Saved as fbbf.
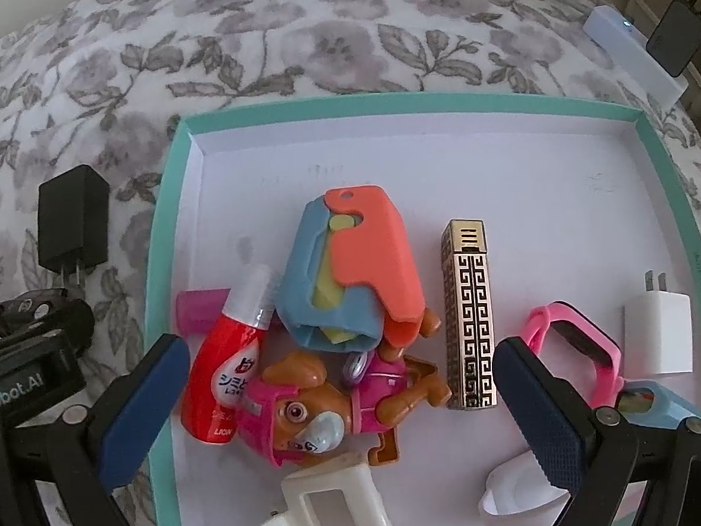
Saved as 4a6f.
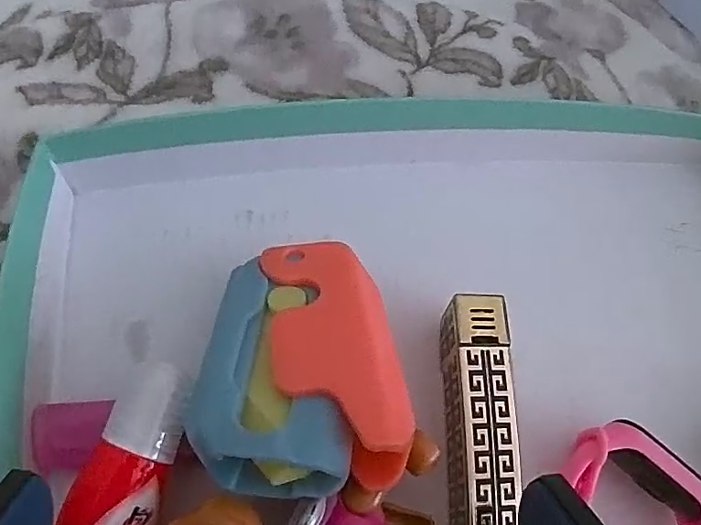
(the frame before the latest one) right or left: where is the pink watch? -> right
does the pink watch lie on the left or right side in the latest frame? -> right
